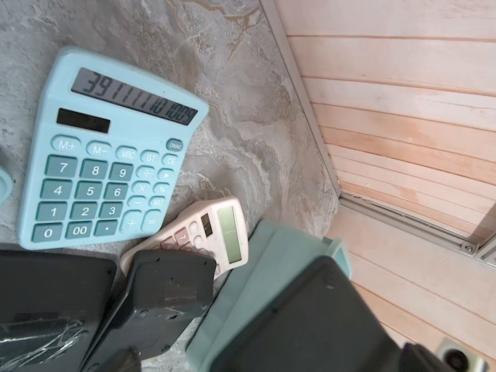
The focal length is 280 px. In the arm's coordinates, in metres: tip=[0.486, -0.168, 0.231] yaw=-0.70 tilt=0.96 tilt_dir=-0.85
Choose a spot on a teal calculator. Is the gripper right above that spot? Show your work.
Teal calculator: at (116, 119)
Going straight down, the gripper lands at: (40, 185)
Gap right in the image ≈ 0.058 m
Gap up in the image ≈ 0.028 m
Image right, in the arm's axes = (cos(yaw), sin(yaw)) = (cos(-0.70), sin(-0.70)) = (0.765, -0.644)
Image up, in the arm's axes = (-sin(yaw), cos(yaw)) = (0.644, 0.765)
Move = gap right · image right + gap up · image up = 0.058 · (0.765, -0.644) + 0.028 · (0.644, 0.765) = (0.062, -0.016) m
Target = tip + move = (0.486, -0.168) + (0.062, -0.016) = (0.548, -0.184) m
Length of the move = √(0.062² + (-0.016)²) = 0.064 m
Lined up (within 0.02 m)? 0.064 ≥ 0.02, so no
